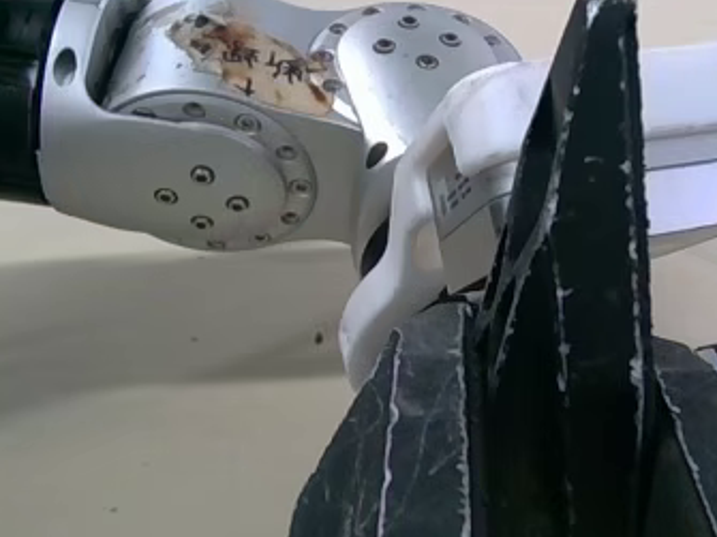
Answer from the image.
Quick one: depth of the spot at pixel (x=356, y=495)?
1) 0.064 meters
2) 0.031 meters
1) 0.064 meters
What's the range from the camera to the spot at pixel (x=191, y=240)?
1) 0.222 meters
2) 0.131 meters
1) 0.222 meters
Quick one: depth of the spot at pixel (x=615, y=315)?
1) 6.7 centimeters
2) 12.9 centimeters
1) 6.7 centimeters
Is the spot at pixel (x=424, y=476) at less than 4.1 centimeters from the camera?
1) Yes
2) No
2) No
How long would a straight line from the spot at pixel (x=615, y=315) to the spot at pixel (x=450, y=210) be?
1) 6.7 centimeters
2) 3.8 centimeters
1) 6.7 centimeters
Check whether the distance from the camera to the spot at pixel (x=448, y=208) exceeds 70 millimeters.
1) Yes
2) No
1) Yes
